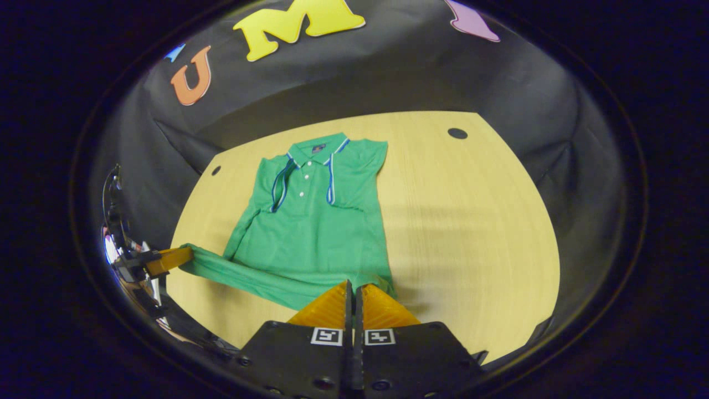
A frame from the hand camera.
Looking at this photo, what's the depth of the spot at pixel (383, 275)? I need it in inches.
9.1 inches

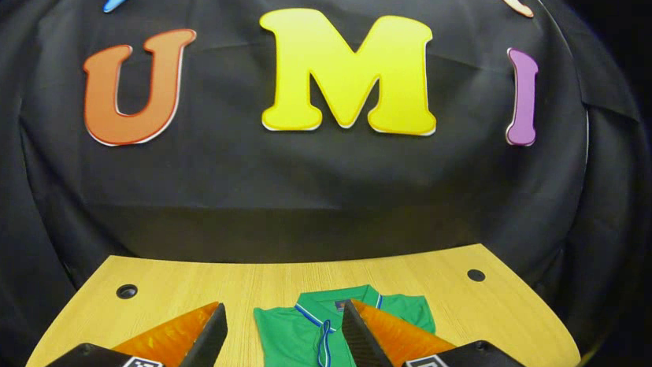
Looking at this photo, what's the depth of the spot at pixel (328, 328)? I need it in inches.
13.8 inches

